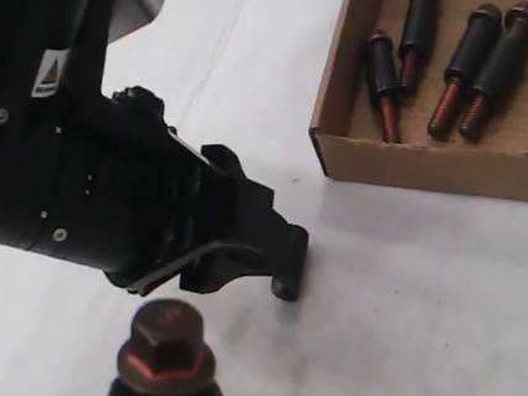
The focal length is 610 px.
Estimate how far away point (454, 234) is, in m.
0.294
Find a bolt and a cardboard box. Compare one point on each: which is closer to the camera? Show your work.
Bolt: pixel (483, 30), depth ≈ 31.6 cm
Cardboard box: pixel (517, 163), depth ≈ 26.7 cm
Depths: 26.7 < 31.6
Answer: cardboard box
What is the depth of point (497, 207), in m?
0.290
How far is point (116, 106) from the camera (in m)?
0.224
